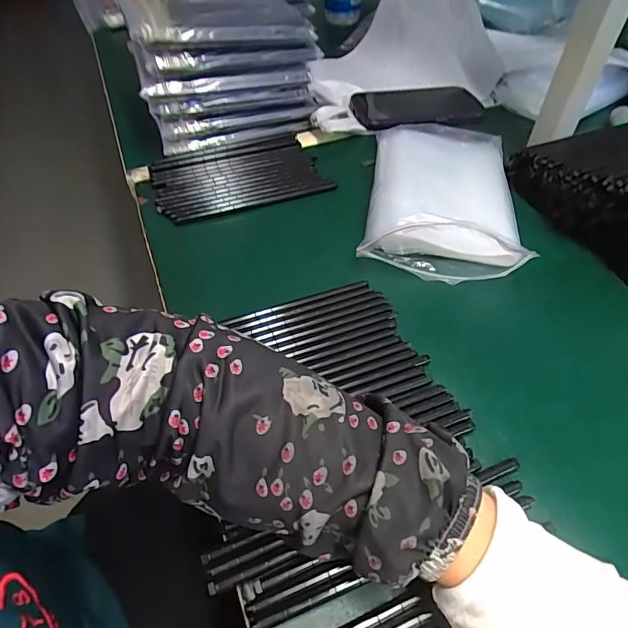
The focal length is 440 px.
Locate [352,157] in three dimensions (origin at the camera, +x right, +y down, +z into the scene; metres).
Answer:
(0.048, -0.196, 0.547)

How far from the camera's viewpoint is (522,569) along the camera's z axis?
0.203m

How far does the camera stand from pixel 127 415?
0.638ft

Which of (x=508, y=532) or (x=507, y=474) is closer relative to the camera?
(x=508, y=532)

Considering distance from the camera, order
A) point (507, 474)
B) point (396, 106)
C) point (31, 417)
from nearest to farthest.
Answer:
point (31, 417) < point (507, 474) < point (396, 106)

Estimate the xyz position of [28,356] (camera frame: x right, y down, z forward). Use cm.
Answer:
(-11.7, 1.7, 17.9)

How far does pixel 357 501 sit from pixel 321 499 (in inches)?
0.66

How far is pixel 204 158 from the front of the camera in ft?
1.703

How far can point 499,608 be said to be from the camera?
0.634ft

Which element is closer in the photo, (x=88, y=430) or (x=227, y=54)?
(x=88, y=430)

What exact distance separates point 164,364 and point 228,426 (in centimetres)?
4.1

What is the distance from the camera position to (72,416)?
181 millimetres

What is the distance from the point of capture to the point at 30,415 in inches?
6.80

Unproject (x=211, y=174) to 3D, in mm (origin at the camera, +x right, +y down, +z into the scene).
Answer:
(-116, -159, 498)

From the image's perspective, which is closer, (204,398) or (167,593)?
(204,398)

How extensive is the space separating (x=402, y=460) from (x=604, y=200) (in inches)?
13.10

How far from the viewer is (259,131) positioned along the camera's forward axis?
545 millimetres

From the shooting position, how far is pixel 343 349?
0.337 meters

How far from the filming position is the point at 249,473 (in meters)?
0.208

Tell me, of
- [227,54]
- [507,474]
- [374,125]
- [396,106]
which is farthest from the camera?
[396,106]

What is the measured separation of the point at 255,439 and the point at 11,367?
10.5cm

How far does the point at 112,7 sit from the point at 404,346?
1.039 metres

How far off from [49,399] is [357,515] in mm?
144
